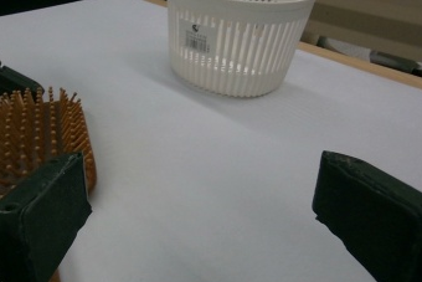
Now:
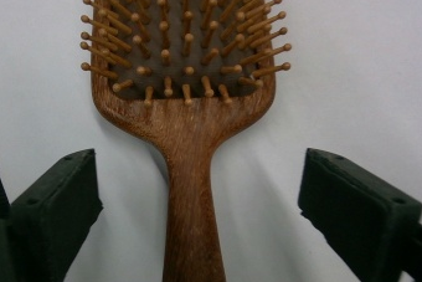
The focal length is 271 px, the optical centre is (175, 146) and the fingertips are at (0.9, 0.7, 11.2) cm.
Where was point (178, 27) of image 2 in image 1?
[25, 162]
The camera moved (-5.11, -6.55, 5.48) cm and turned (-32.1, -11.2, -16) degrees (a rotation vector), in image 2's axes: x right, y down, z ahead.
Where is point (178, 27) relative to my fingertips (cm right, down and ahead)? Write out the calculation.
Match in image 1: (25, 162)
Lens distortion: small
Without the rotation = (25, 162) rotated by (32.1, 11.2, 16) degrees = (93, -36)
Parallax in x = 93 - 178 = -85 px
Pixels from centre = 93 - 175 = -82 px
Depth = (focal length * move right - pixels from centre * move ahead) / parallax = (271 * (-5.11) - (-82) * 5.48) / (-85) = (-1384.81 - (-449.36)) / (-85) = -935.45 / (-85) = 11.0 cm
Right of the camera = (x - centre x) * depth / focal length = (178 - 175) * 11.0 / 271 = 0.1 cm
Down from the camera = (y - centre y) * depth / focal length = (27 - 146) * 11.0 / 271 = -4.8 cm
Offset = (right, down, depth) - fingertips = (0.1, -4.8, 11.0) - (0.9, 0.7, 11.2) = (-0.8, -5.5, -0.2) cm
Between the fingers? no
